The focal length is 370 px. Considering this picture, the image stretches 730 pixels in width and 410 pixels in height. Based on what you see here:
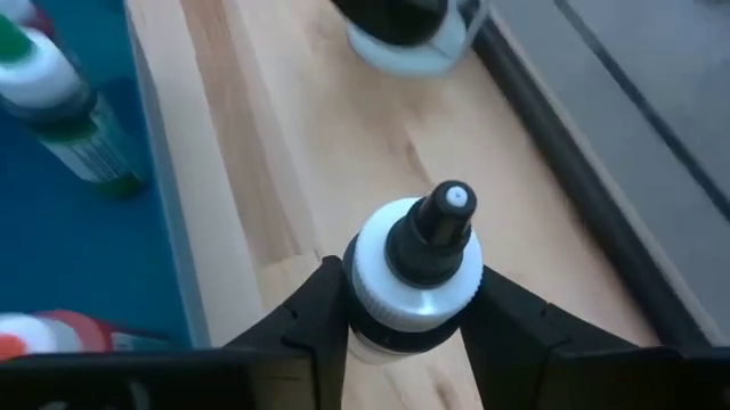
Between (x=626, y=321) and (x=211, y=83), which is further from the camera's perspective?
(x=211, y=83)

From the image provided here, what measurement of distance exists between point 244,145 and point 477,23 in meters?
0.197

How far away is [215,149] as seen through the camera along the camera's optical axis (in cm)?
24.9

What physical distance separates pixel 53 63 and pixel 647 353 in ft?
0.674

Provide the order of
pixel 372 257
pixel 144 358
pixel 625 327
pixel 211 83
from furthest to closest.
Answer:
pixel 211 83, pixel 625 327, pixel 372 257, pixel 144 358

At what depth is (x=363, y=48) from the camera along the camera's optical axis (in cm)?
29.5

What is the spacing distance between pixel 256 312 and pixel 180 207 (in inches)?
3.16

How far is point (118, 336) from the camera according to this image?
5.42 inches

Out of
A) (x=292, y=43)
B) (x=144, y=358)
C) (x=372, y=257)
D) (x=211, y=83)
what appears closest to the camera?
(x=144, y=358)

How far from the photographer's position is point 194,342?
5.60 inches

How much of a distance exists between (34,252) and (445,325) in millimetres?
239

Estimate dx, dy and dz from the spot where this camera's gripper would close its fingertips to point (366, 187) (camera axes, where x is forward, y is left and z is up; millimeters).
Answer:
(143, 10, 32)

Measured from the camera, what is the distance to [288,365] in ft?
0.157

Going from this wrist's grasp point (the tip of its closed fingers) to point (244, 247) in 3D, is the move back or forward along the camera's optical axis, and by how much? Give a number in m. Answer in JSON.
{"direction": "forward", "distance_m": 0.115}

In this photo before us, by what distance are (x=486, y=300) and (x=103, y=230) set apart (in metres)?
0.228

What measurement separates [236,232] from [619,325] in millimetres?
251

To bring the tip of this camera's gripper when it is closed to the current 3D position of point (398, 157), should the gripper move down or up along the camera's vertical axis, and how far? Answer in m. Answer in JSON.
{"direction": "up", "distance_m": 0.054}

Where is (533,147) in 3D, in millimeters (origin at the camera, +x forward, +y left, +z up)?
(285, -130, 47)

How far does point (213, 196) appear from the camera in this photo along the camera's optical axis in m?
0.235

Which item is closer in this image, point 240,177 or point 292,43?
point 240,177

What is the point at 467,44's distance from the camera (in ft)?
0.978

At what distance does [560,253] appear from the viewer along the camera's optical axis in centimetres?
25.1

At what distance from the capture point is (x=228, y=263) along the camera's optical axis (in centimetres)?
21.9

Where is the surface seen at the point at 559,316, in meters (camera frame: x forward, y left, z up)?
(0.069, -0.036, -0.020)

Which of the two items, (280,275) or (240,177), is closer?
(280,275)

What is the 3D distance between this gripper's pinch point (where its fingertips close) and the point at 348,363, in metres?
0.120

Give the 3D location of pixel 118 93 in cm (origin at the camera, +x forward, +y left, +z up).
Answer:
(25.5, 17.3, 7.9)
